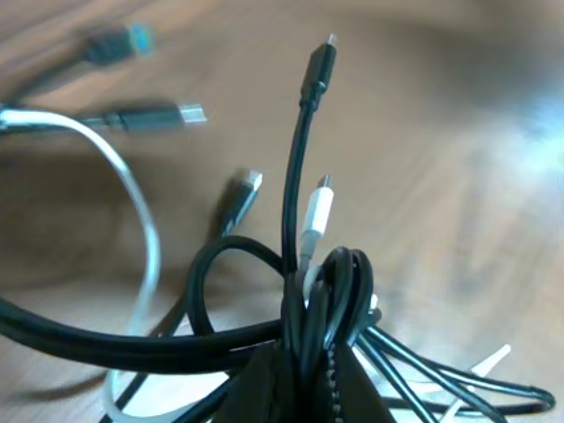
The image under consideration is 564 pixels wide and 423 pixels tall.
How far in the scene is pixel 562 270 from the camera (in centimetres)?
30.8

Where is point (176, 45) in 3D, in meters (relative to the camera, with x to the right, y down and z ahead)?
(-0.055, -0.086, 0.229)

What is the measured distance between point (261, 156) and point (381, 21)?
13.1 centimetres

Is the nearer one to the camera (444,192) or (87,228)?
(87,228)

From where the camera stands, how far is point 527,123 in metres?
0.321

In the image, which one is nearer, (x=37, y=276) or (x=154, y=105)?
(x=37, y=276)

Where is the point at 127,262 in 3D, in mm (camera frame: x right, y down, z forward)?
(-71, 24, 202)

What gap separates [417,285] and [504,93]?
6.64 inches

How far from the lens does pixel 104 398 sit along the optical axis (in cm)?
18.9

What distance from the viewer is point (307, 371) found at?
0.085 metres

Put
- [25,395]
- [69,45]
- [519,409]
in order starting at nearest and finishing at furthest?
1. [25,395]
2. [69,45]
3. [519,409]

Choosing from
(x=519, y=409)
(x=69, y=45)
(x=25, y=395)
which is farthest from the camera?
(x=519, y=409)

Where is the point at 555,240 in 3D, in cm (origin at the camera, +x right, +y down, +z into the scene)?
(20.5, 2.1, 31.1)

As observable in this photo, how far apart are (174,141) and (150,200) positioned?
3.2 cm

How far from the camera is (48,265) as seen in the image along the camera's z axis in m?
0.191

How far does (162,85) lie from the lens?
22.3cm

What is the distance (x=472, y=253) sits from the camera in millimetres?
279

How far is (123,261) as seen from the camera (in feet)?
0.662

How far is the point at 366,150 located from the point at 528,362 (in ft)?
0.598

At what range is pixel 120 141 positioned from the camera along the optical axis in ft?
0.691

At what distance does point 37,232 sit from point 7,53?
0.268 ft

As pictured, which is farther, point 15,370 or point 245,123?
point 245,123

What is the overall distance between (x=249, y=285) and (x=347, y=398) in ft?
0.512
